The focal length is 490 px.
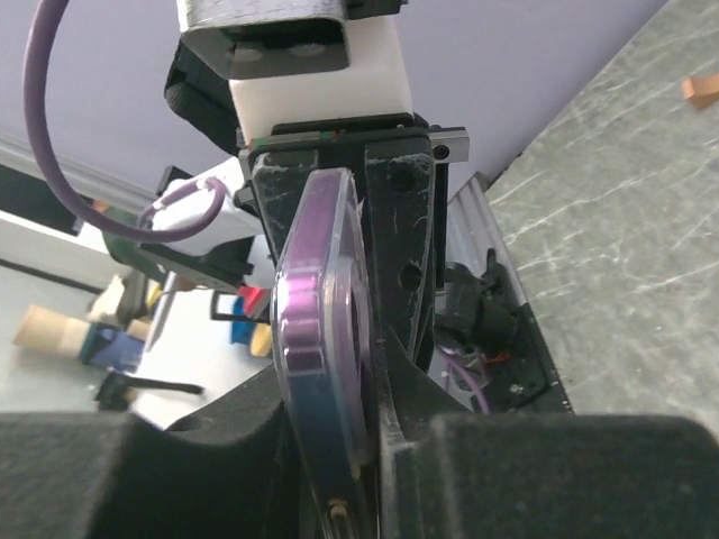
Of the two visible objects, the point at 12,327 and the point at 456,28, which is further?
the point at 12,327

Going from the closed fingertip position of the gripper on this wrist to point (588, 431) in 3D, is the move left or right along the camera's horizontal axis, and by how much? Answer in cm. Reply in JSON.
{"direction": "right", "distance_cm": 1.8}

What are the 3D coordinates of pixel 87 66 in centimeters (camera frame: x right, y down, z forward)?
(-35.4, -26.4, 63.4)

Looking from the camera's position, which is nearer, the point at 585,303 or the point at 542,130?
the point at 585,303

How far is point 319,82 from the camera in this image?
0.161 metres

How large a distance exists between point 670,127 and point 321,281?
579mm

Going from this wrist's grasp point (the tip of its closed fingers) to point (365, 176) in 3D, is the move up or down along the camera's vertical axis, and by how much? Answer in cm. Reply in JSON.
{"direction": "up", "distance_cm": 5.0}

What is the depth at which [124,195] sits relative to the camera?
28.92 inches

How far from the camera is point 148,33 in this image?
60.7 cm

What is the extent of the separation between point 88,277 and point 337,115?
11.413 ft

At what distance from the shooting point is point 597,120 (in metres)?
0.616

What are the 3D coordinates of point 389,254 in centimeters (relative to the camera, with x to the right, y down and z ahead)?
(1.0, -0.5, 16.3)

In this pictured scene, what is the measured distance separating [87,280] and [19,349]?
2.032 feet

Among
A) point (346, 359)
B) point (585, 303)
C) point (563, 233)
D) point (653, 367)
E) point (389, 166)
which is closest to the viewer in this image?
point (346, 359)

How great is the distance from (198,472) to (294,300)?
4.0 centimetres

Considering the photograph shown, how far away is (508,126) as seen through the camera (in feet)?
2.426

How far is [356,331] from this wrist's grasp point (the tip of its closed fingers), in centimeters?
5.8

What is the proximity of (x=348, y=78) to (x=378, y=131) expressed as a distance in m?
0.020

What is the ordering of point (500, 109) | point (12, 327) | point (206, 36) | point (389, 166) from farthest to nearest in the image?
point (12, 327) → point (500, 109) → point (389, 166) → point (206, 36)

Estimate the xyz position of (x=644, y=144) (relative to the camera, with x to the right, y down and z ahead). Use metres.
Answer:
(0.323, -0.142, 0.542)

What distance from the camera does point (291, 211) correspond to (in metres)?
0.161

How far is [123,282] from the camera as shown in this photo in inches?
121.04

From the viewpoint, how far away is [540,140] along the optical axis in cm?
69.8

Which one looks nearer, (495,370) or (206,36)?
(206,36)

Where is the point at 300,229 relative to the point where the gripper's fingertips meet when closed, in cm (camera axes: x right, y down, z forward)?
(-0.9, -2.6, -5.0)

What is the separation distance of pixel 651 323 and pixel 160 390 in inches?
105.37

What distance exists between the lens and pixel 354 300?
0.093 meters
